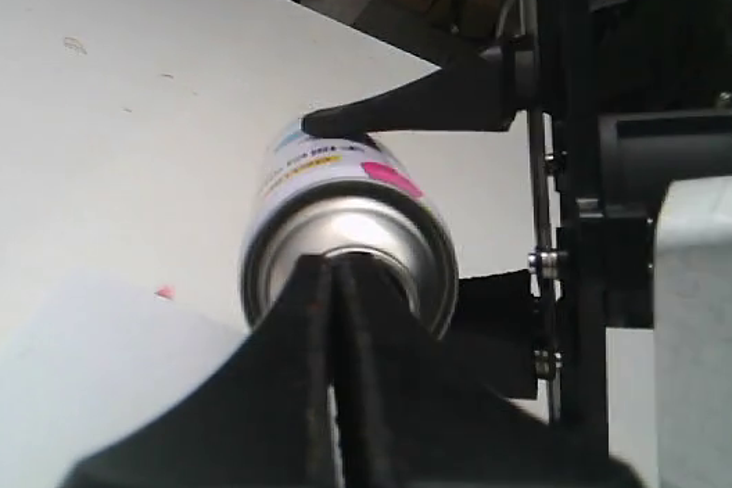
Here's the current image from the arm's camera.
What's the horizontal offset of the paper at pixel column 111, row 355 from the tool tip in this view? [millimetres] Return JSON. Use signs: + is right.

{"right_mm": -97}

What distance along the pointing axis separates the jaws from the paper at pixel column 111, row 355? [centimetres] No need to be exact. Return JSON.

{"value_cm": 15}

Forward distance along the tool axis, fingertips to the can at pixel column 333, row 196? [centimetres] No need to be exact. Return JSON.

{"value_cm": 4}

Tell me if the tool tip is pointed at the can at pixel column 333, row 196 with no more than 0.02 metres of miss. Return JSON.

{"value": true}

